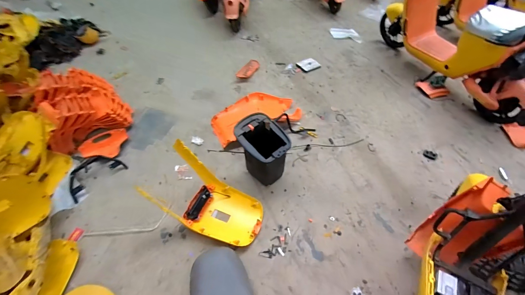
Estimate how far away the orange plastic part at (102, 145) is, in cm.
157.9
